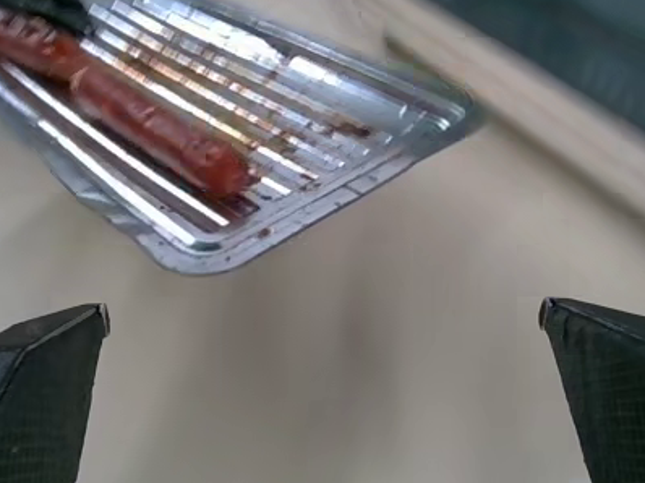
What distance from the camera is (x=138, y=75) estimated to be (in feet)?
0.837

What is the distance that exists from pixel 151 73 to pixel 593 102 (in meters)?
0.211

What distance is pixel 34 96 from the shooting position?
23.1 cm

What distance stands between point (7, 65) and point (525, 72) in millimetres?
251

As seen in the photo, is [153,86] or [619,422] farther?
[153,86]

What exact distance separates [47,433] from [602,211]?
12.75 inches

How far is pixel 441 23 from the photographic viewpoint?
383 millimetres

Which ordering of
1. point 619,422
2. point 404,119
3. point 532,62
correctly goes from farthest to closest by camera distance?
point 532,62 → point 404,119 → point 619,422

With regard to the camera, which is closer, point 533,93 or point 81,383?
point 81,383

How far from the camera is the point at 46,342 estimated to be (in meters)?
0.077

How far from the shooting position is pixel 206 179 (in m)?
0.191

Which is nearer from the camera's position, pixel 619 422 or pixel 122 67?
pixel 619 422

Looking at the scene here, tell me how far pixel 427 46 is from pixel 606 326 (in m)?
0.336

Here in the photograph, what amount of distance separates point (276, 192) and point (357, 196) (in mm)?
26

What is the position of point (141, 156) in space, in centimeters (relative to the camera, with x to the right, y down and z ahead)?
(-5.9, -2.8, 20.7)

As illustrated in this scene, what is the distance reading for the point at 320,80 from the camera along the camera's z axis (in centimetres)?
24.4

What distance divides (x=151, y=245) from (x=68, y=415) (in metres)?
0.088

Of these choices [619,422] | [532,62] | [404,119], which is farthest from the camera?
[532,62]

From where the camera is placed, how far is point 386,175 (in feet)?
0.637

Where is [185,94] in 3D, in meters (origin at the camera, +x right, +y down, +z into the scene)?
(-0.052, -0.056, 0.244)

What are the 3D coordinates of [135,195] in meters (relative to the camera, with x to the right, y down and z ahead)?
(-0.056, -0.014, 0.189)

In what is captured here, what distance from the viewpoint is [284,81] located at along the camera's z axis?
9.66 inches

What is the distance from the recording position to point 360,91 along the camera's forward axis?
0.776 ft
